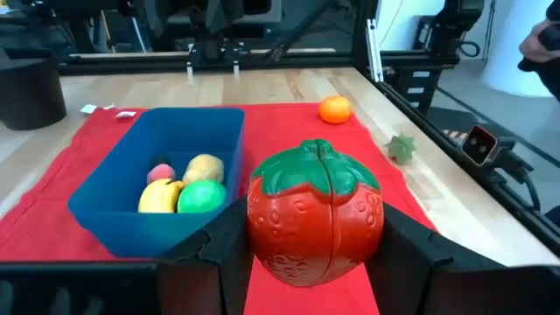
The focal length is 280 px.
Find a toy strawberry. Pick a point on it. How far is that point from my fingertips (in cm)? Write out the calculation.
Where the fingertips would meet: pixel (308, 210), depth ≈ 11.0 cm
Toy strawberry: pixel (315, 214), depth ≈ 7.5 cm
Ahead = object depth - fingertip depth = 7.5 - 11.0 = -3.5 cm
Right of the fingertips ≈ -0.1 cm
Down from the fingertips ≈ -0.5 cm
Straight-line distance = sqrt(ahead^2 + right^2 + down^2) = sqrt((-3.5)^2 + (-0.1)^2 + (-0.5)^2) = 3.5 cm
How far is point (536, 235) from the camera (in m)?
0.288
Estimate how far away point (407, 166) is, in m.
0.381
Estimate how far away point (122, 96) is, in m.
0.552
